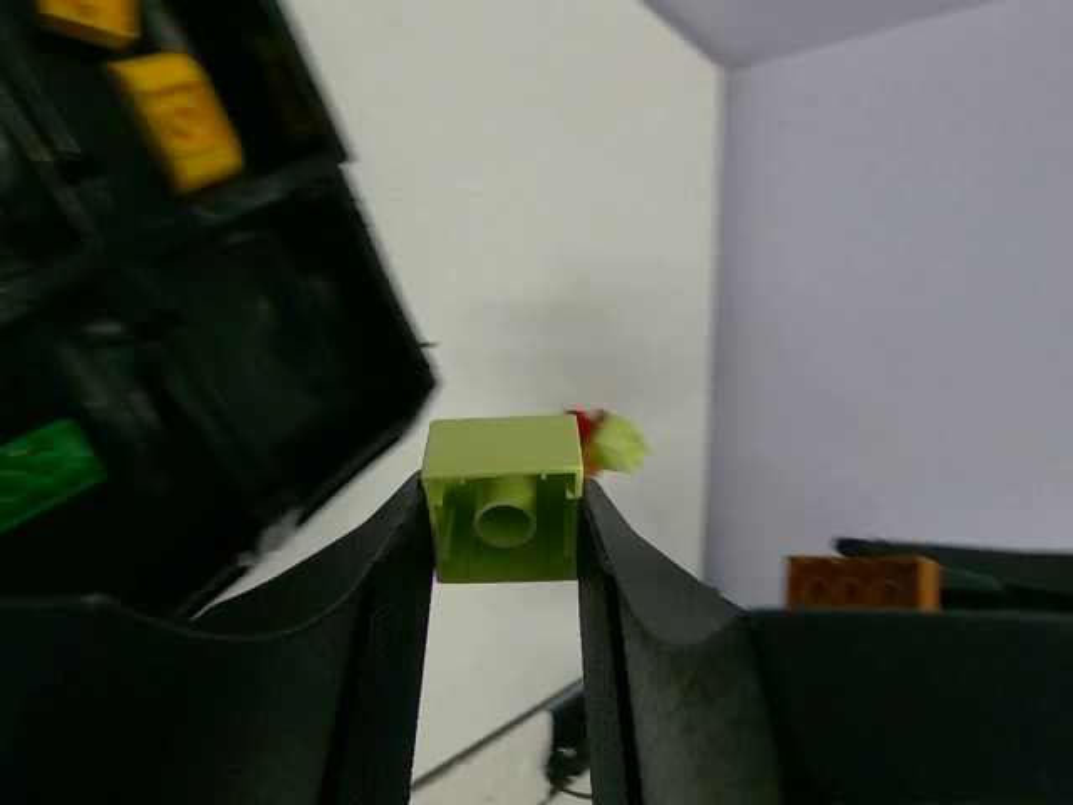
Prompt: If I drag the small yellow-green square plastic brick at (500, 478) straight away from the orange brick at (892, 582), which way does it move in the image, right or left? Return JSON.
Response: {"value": "left"}

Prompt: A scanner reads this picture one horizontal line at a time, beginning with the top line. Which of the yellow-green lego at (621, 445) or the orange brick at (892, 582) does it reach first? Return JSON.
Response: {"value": "the yellow-green lego"}

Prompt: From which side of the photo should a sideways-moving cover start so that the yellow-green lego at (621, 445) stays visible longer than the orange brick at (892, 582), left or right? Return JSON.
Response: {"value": "right"}

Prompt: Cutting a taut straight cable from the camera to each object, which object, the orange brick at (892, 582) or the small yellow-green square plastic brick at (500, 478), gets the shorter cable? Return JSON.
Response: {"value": "the small yellow-green square plastic brick"}

